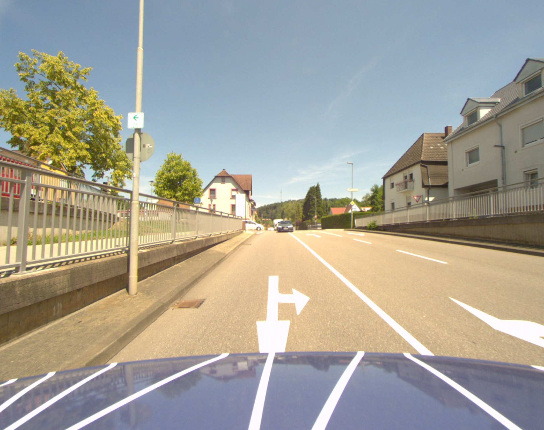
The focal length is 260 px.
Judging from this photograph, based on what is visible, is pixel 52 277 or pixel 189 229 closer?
pixel 52 277

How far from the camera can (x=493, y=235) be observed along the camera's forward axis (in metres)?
11.6

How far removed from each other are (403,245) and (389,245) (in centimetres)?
67

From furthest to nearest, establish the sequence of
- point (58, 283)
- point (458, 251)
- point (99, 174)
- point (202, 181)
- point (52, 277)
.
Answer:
point (202, 181)
point (99, 174)
point (458, 251)
point (52, 277)
point (58, 283)

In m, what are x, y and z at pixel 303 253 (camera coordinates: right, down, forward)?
(1.38, 1.74, 11.79)

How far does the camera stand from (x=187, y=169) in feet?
95.3

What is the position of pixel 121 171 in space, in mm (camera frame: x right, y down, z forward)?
(-9370, -2704, 16438)

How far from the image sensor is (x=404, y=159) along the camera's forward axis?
32760mm

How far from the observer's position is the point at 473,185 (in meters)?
20.8

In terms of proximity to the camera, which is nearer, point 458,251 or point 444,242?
point 458,251

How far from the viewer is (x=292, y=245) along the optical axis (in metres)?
15.0

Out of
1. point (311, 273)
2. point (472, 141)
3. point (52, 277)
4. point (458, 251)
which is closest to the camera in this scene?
point (52, 277)

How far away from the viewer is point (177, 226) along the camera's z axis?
8274 mm

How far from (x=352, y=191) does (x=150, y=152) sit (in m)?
30.0

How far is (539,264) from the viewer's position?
801 centimetres

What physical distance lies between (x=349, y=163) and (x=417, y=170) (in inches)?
302

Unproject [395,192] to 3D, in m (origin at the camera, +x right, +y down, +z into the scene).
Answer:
(15.32, -2.74, 32.70)

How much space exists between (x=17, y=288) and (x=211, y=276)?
481 centimetres

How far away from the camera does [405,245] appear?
539 inches

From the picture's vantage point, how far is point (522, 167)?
16795 millimetres

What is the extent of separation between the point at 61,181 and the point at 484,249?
16.4 metres

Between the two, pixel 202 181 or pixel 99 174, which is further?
pixel 202 181

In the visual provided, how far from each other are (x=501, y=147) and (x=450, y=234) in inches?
333
